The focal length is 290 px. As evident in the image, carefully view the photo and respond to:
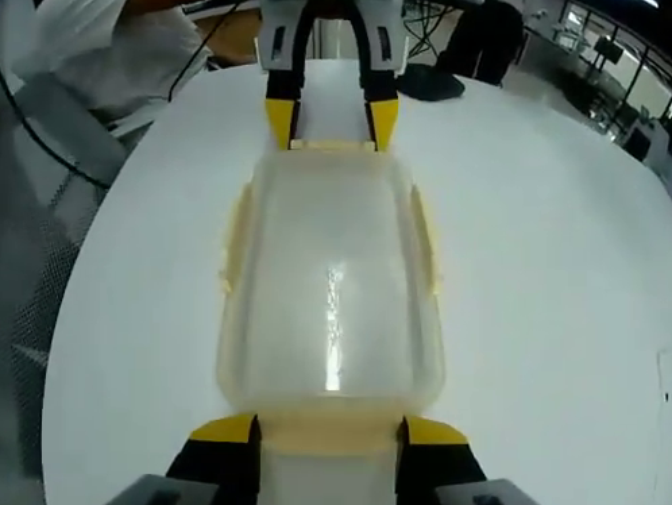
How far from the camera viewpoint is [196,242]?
0.183m

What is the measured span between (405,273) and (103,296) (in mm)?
213

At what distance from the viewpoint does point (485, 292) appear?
171mm

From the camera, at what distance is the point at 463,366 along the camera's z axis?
0.145m

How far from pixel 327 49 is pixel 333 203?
205.5 cm

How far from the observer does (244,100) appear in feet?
0.948

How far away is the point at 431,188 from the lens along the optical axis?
8.55 inches

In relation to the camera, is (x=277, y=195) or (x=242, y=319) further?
(x=277, y=195)

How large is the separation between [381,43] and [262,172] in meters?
0.125

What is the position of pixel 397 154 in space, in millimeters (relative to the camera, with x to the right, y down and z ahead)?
(54, -87, 237)

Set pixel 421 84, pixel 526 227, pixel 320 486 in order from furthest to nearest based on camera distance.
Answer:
pixel 421 84 > pixel 526 227 > pixel 320 486

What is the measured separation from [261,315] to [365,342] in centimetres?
5.5

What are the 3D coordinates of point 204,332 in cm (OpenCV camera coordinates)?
(-7.8, 4.7, 15.1)

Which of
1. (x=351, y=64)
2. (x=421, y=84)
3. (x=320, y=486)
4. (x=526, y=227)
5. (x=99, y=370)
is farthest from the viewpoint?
(x=351, y=64)

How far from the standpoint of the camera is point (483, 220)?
0.203m

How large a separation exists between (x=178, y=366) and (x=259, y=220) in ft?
0.333

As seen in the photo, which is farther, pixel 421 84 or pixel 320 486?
pixel 421 84

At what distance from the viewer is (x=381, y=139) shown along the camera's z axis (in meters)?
0.196

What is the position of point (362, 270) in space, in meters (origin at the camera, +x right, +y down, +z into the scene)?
(0.015, 0.010, 0.157)

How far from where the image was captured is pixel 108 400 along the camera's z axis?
120 mm

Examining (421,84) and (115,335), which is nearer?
(115,335)

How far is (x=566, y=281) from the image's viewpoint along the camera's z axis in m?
0.178

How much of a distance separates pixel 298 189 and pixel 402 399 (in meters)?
0.140
